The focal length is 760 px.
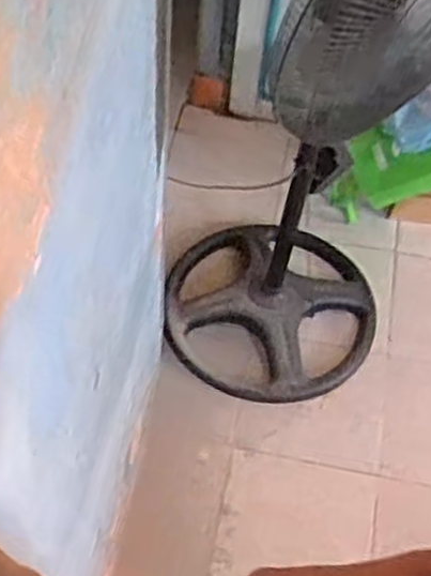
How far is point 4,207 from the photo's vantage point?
0.526 meters

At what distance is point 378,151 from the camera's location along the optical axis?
1.780 m

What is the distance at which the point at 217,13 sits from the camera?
6.818 ft

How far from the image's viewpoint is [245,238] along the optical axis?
1.829 meters

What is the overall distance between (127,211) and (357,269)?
90.1cm

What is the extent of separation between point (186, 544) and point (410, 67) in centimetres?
91.2

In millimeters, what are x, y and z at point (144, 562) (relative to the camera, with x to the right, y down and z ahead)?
(-133, 522, 1371)

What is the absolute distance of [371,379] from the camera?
165.2 cm

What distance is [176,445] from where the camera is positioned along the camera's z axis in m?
1.540

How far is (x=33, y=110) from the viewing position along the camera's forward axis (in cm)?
56.6

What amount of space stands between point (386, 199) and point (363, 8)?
2.802ft

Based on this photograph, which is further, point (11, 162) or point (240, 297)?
point (240, 297)

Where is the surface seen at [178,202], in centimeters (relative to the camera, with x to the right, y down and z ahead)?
(-9.6, -19.7, 188.1)

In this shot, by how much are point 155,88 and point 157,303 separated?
488 mm

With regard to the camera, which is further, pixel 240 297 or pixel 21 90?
pixel 240 297

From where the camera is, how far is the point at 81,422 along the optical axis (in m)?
0.986

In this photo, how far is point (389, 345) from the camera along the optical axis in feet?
5.555

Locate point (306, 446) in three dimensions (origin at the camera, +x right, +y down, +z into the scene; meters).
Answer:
(0.189, 0.338, 1.583)

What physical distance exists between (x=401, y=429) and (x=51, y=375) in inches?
39.30

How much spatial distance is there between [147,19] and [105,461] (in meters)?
0.802
